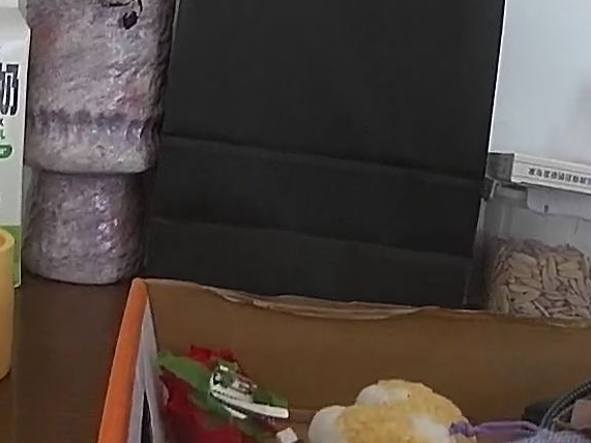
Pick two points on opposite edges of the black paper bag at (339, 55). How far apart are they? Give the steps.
Physical size ~ 25.0 cm
Endpoints: (175, 35), (495, 75)
Size in pixels = sqrt((495 - 175)**2 + (75 - 35)**2) = 322 px
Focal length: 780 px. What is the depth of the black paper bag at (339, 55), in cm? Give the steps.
Depth = focal length * physical size / size in pixels = 780 * 25.0 / 322 = 60.6 cm
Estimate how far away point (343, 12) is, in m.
0.569
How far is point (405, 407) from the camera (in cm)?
30.0
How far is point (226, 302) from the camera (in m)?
0.388
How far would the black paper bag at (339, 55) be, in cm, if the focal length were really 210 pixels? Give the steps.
Depth = focal length * physical size / size in pixels = 210 * 25.0 / 322 = 16.3 cm
